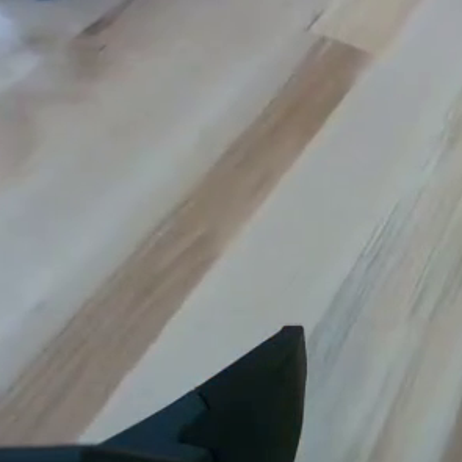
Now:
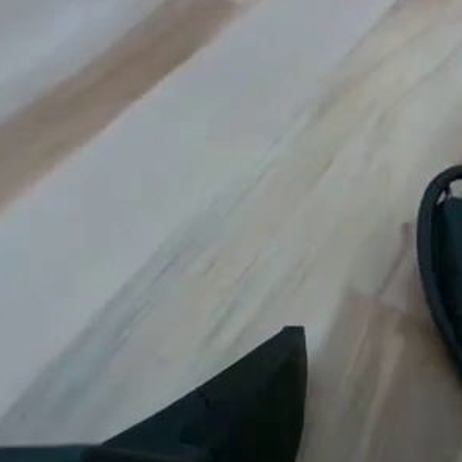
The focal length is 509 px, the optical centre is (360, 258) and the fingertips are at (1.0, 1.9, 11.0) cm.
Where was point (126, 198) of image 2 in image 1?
[328, 213]
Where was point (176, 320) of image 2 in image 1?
[386, 302]
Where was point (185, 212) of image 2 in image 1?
[373, 223]
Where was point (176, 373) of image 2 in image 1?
[396, 339]
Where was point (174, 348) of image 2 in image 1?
[389, 322]
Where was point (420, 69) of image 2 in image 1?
out of view
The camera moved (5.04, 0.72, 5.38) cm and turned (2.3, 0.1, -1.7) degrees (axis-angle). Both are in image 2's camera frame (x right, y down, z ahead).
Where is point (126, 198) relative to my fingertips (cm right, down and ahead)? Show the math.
Match in image 1: (328, 213)
Lens distortion: small
With the camera's turn undone = (328, 213) rotated by (-2.3, -0.1, 1.7) degrees = (328, 233)
Parallax in x = 328 - 126 = 202 px
Pixels from centre = 328 - 360 = -32 px
Depth = (focal length · move right - pixels from centre · move ahead) / parallax = (509 · 5.04 - (-32) · 5.38) / 202 = (2565.36 - (-172.16)) / 202 = 2737.52 / 202 = 13.6 cm
Right of the camera = (x - centre x) · depth / focal length = (126 - 360) · 13.6 / 509 = -6.3 cm
Down from the camera = (y - centre y) · depth / focal length = (198 - 258) · 13.6 / 509 = -1.6 cm
Offset = (right, down, depth) - fingertips = (-6.3, -1.6, 13.6) - (1.0, 1.9, 11.0) = (-7.3, -3.5, 2.6) cm
Between the fingers? no
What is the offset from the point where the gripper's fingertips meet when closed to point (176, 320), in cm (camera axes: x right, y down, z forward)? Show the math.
Match in image 1: (386, 302)
Lens distortion: small
With the camera's turn undone = (386, 302) rotated by (-2.3, -0.1, 1.7) degrees = (384, 323)
Parallax in x = 384 - 176 = 208 px
Pixels from centre = 384 - 360 = 24 px
Depth = (focal length · move right - pixels from centre · move ahead) / parallax = (509 · 5.04 - 24 · 5.38) / 208 = (2565.36 - 129.12) / 208 = 2436.24 / 208 = 11.7 cm
Right of the camera = (x - centre x) · depth / focal length = (176 - 360) · 11.7 / 509 = -4.2 cm
Down from the camera = (y - centre y) · depth / focal length = (320 - 258) · 11.7 / 509 = 1.4 cm
Offset = (right, down, depth) - fingertips = (-4.2, 1.4, 11.7) - (1.0, 1.9, 11.0) = (-5.2, -0.5, 0.7) cm
Between the fingers? no
